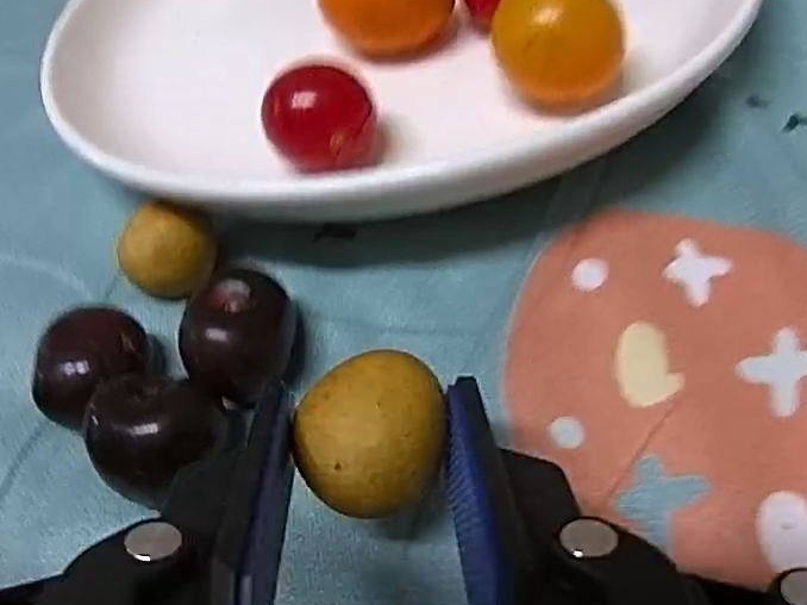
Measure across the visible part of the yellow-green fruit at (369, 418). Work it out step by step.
Actual span ≈ 2.8 cm
Edges: (369, 351), (369, 519)
Span in the image = 519 - 351 = 168 px
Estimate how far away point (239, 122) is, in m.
0.23
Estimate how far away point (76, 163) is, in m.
0.25
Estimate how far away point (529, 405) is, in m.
0.15
